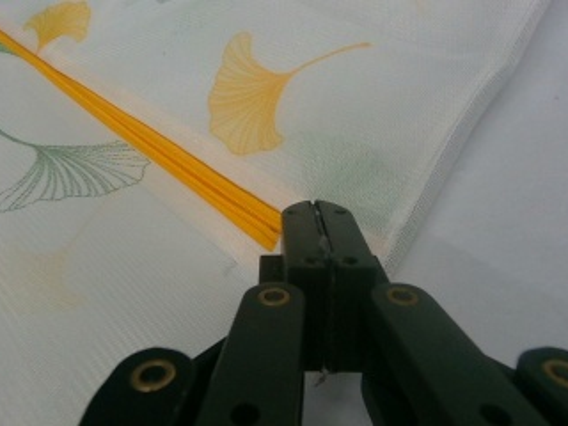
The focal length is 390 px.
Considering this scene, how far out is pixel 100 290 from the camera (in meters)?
0.113

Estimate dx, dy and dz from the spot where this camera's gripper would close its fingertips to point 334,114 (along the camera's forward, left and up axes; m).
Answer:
(0.000, -0.007, 0.035)

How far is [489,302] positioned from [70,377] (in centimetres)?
10.7

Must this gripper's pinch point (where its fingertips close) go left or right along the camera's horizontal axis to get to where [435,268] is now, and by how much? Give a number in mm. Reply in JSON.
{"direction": "right", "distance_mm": 28}

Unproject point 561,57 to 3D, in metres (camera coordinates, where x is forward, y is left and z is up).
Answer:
(0.110, -0.079, 0.044)

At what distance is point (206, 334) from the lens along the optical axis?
3.76 inches

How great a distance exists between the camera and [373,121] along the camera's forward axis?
10.6cm

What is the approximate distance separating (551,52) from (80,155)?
0.163 m

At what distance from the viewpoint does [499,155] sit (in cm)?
9.7

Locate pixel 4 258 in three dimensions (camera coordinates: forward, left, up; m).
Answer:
(0.135, 0.099, -0.016)

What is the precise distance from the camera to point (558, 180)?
0.092m

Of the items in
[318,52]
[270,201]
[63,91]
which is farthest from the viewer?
[63,91]

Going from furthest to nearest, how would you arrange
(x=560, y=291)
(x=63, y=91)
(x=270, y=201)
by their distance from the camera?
(x=63, y=91), (x=270, y=201), (x=560, y=291)

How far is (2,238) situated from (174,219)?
0.249 ft

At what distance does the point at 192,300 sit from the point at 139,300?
0.66 inches

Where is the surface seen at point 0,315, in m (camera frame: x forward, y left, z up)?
(0.121, 0.090, -0.032)

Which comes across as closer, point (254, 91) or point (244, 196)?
point (244, 196)

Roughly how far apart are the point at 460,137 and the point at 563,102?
3.5 centimetres

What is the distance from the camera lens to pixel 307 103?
11.9 centimetres

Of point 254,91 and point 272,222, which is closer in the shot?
point 272,222

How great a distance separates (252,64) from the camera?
138 mm

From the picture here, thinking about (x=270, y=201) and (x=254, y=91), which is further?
(x=254, y=91)

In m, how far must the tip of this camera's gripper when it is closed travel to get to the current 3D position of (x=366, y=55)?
0.058

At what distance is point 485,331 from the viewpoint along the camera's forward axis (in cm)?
8.8

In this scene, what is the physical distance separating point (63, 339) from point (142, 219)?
41 mm

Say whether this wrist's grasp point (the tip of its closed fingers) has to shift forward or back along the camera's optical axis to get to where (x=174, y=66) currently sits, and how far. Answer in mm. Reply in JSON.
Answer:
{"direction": "forward", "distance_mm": 44}

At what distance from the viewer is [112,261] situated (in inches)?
4.61
